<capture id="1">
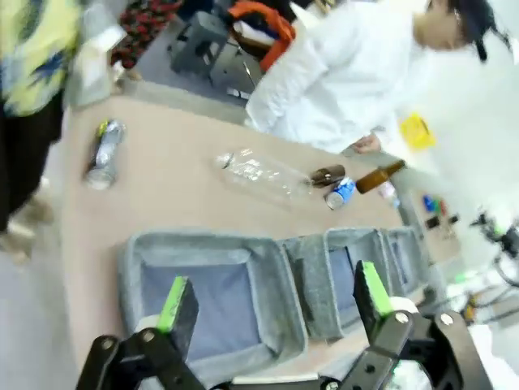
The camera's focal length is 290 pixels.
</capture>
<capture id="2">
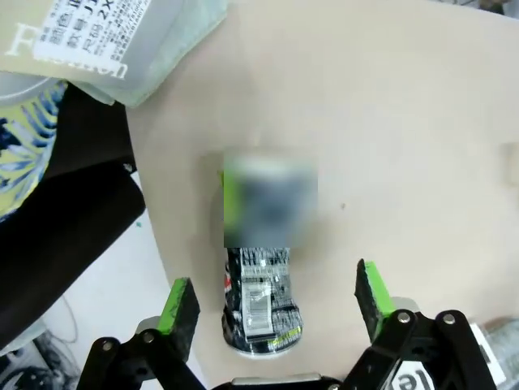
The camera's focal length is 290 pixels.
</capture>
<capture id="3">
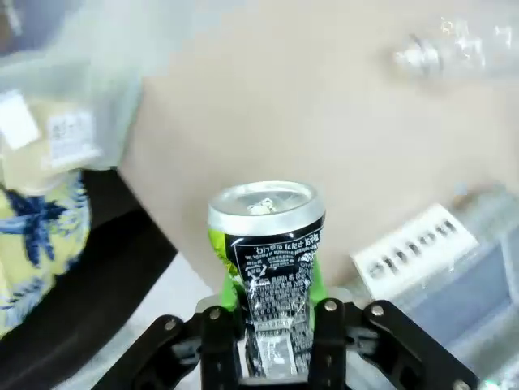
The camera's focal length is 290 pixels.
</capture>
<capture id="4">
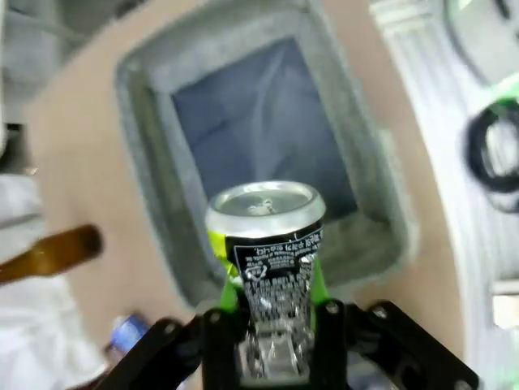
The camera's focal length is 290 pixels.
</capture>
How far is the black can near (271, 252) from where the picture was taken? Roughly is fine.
0.11 m
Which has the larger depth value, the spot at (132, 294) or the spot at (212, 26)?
The spot at (132, 294)
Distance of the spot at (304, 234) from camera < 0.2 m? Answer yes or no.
Yes
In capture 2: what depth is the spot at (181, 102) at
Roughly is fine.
0.18 m
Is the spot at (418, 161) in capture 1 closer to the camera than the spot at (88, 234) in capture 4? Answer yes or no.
No
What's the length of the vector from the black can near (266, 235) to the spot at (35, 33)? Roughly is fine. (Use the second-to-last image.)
0.45 m
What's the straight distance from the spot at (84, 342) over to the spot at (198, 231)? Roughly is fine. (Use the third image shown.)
0.20 m
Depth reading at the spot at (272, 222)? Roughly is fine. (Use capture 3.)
0.11 m
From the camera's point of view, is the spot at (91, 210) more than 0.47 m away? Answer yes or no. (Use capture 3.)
No
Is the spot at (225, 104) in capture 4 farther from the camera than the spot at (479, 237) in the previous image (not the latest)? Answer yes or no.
Yes
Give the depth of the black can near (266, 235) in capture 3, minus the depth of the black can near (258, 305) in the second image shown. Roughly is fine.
-0.05 m
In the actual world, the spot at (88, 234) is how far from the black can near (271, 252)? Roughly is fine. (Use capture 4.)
0.37 m
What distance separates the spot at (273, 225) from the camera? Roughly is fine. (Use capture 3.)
0.11 m
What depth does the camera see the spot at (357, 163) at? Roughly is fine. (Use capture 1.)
1.09 m
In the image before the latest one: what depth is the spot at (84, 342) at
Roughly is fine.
0.28 m
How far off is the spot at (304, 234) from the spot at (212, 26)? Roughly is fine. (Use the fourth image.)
0.27 m
